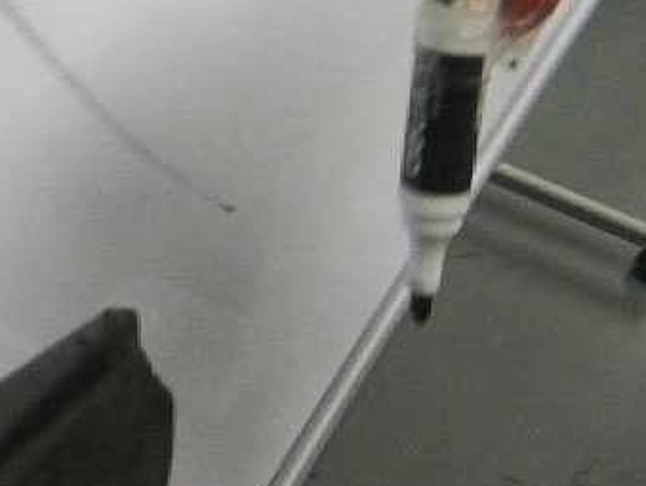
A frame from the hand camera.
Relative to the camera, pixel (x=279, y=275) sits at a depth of 45cm.
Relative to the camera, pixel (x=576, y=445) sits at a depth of 119cm.
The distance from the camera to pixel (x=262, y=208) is 43cm.
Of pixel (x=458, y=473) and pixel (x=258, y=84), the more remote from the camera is pixel (x=458, y=473).
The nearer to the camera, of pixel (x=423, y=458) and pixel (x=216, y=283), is pixel (x=216, y=283).
